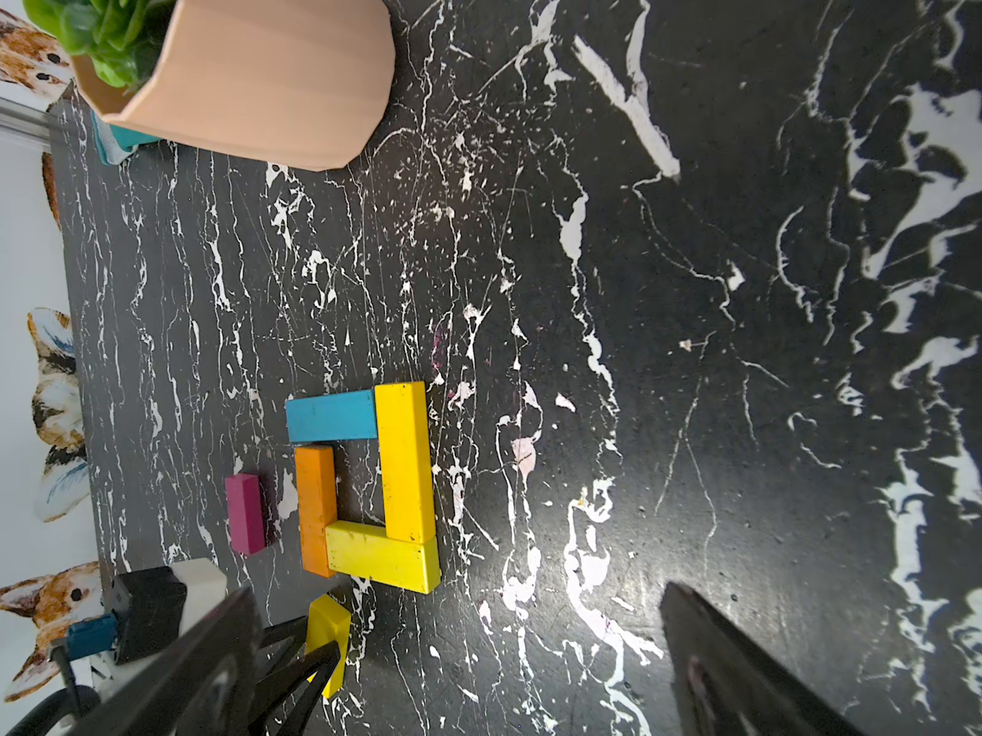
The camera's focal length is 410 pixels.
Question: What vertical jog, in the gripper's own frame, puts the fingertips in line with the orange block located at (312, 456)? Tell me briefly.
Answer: Shift 9.5 centimeters down.

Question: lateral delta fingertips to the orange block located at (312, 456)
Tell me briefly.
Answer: About 11.2 centimeters left, I think.

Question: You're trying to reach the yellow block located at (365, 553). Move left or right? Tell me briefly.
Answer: I'd say left.

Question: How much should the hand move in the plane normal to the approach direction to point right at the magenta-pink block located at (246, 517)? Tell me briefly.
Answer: Move 18.6 centimeters left and 16.8 centimeters down.

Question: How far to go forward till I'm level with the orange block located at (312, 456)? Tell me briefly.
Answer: The orange block located at (312, 456): 17.8 centimeters.

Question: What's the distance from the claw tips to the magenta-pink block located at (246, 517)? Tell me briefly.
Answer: My estimate: 31.8 centimeters.

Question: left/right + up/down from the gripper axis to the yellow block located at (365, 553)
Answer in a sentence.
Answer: It's 6.7 centimeters left and 13.3 centimeters down in the gripper's frame.

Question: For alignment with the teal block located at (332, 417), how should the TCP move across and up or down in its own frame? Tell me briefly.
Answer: Move 9.3 centimeters left and 6.4 centimeters down.

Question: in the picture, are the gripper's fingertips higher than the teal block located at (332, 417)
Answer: No.

